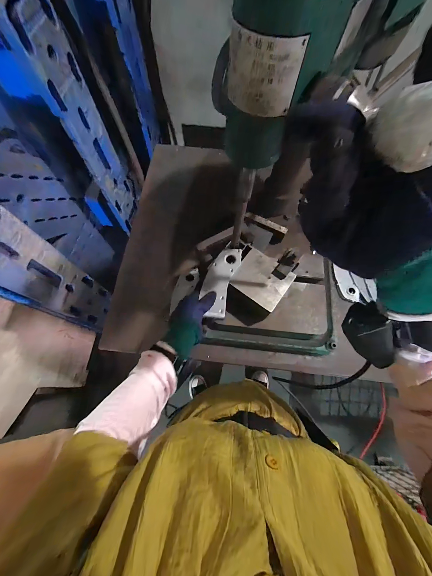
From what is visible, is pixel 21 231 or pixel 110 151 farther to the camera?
pixel 110 151

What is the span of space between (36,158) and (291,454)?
2.944 feet

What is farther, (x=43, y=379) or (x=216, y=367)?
(x=216, y=367)

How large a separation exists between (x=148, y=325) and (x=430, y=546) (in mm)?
606

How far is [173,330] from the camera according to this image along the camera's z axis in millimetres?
474

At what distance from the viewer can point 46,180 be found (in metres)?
0.692

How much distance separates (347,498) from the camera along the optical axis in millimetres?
187

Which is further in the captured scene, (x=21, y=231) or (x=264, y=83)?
(x=21, y=231)

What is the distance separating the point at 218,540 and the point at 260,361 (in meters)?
0.493

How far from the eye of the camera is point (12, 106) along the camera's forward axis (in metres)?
0.558

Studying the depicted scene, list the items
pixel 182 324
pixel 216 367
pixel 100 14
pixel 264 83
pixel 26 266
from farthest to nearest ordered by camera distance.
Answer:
1. pixel 216 367
2. pixel 100 14
3. pixel 26 266
4. pixel 182 324
5. pixel 264 83

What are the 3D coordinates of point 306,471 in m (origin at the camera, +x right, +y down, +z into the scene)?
(0.083, 0.167, 0.208)

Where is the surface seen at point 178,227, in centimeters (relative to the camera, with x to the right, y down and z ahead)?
(-12.1, -19.8, 74.5)

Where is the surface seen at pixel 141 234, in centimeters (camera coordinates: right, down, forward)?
(-24.4, -17.5, 74.7)

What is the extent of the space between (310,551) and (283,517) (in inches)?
0.88

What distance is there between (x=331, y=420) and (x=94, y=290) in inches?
52.88

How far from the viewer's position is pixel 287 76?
21.0 cm

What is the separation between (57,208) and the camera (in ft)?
2.445

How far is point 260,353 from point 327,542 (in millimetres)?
478

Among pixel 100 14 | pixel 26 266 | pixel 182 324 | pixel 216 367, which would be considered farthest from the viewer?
pixel 216 367

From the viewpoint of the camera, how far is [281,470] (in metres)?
0.207

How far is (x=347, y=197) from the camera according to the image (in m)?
0.175

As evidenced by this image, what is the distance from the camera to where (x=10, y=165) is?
58.2 cm
